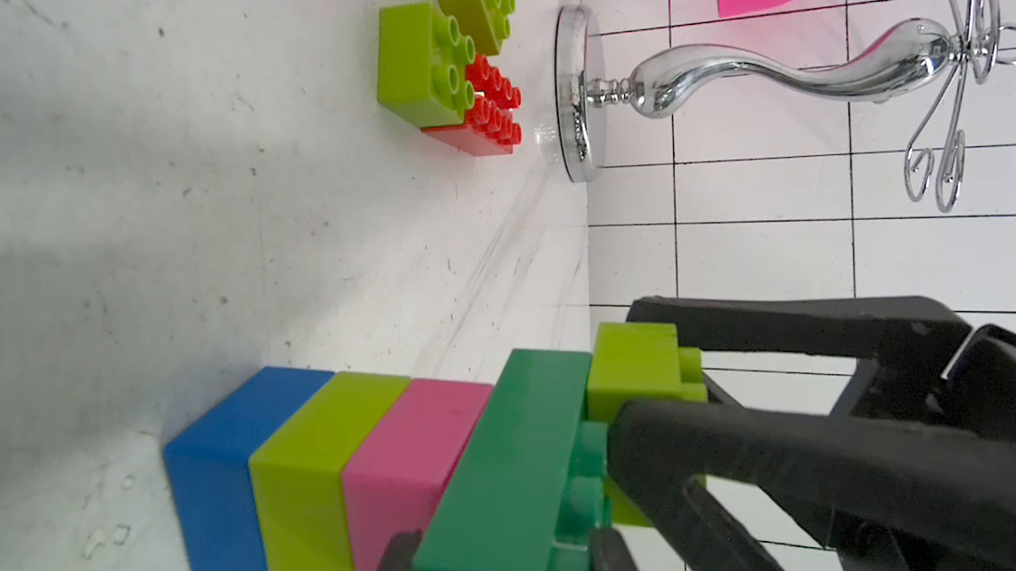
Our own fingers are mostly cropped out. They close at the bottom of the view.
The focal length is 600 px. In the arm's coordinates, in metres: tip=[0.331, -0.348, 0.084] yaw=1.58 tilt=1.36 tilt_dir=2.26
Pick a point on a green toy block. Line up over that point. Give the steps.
Green toy block: pixel (298, 464)
Where the gripper would land: (271, 533)
Gap right in the image ≈ 0.001 m
Gap up in the image ≈ 0.011 m
Image right, in the arm's axes = (cos(yaw), sin(yaw)) = (cos(1.58), sin(1.58)) = (-0.009, 1.000)
Image up, in the arm's axes = (-sin(yaw), cos(yaw)) = (-1.000, -0.009)
Move = gap right × image right + gap up × image up = 0.001 × (-0.009, 1.000) + 0.011 × (-1.000, -0.009) = (-0.011, 0.001) m
New position = tip + move = (0.331, -0.348) + (-0.011, 0.001) = (0.320, -0.347) m
Distance to move = √((-0.011)² + 0.001²) = 0.011 m
Lined up before the move (within 0.02 m)? 0.011 < 0.02, so yes
